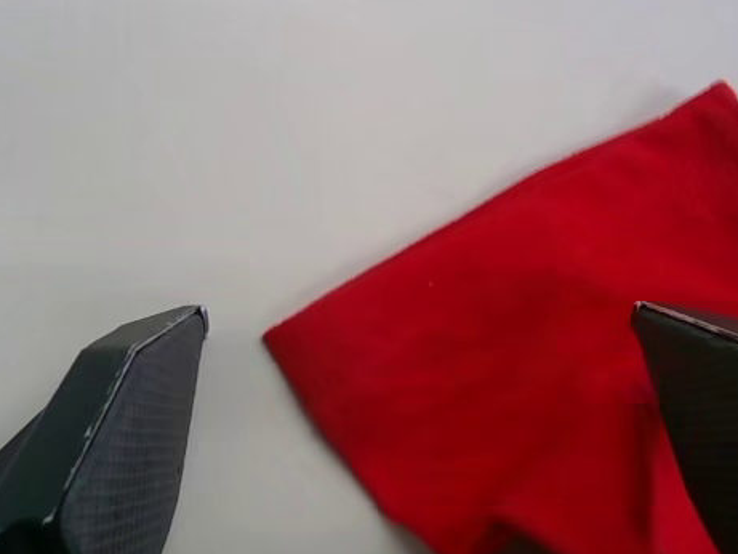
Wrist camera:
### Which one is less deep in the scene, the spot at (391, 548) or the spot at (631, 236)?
The spot at (391, 548) is nearer.

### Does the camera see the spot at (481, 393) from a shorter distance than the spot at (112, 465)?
No

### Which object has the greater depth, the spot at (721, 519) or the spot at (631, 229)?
The spot at (631, 229), it's more distant.

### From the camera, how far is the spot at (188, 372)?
Maybe 8.6 centimetres.

